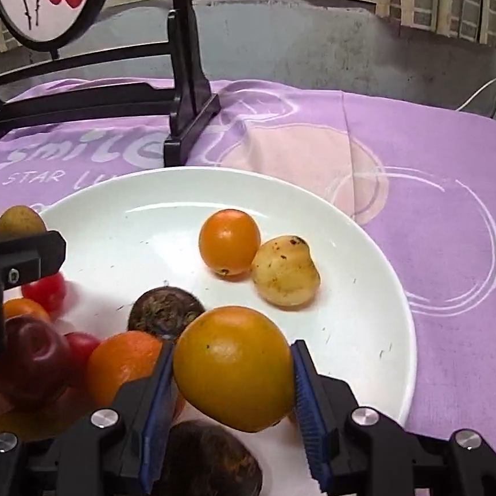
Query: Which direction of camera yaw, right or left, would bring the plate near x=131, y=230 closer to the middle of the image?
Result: left
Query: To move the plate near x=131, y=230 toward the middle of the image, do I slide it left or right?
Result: right
